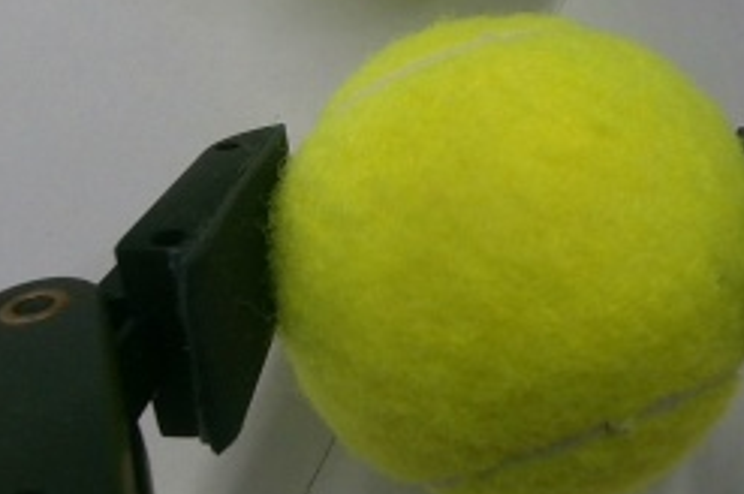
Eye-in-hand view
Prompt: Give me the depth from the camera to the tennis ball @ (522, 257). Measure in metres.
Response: 0.058

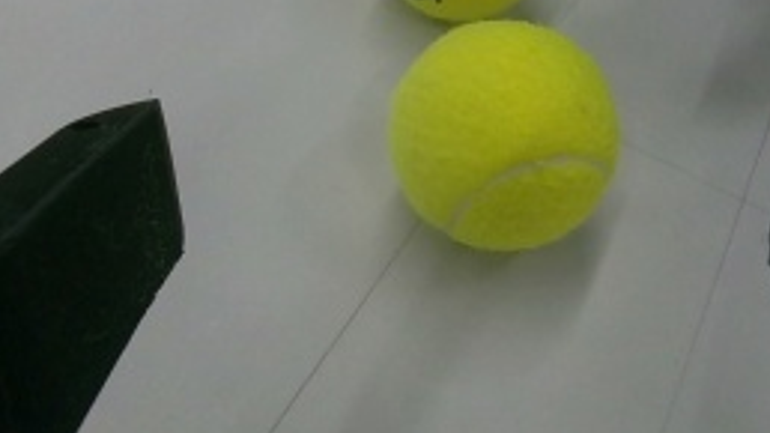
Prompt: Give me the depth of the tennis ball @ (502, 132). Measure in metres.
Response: 0.160

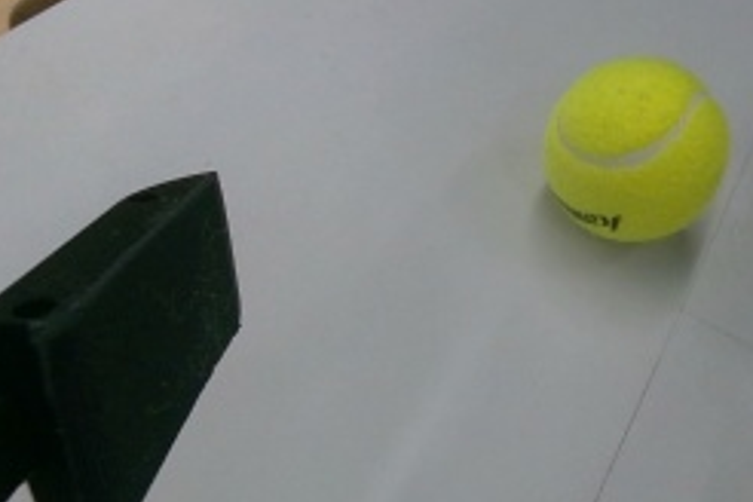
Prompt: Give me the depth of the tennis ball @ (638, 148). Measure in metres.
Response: 0.216

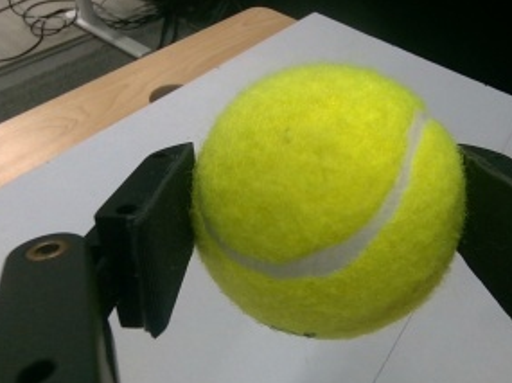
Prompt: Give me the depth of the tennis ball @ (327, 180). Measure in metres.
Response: 0.075

